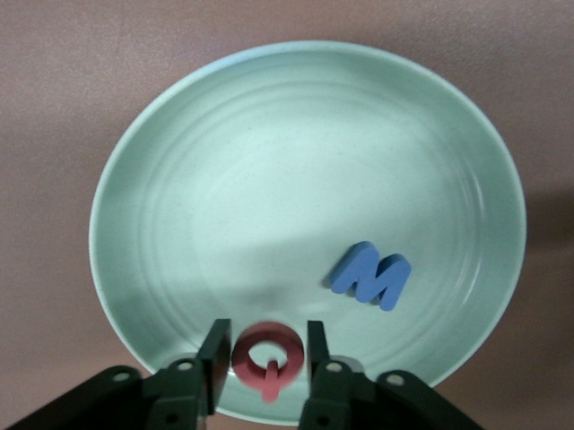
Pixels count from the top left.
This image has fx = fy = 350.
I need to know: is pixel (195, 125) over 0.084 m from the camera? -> yep
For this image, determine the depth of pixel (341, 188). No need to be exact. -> approximately 0.17 m
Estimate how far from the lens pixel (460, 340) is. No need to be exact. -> approximately 0.18 m
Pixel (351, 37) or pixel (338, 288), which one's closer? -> pixel (351, 37)
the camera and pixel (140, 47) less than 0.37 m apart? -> yep
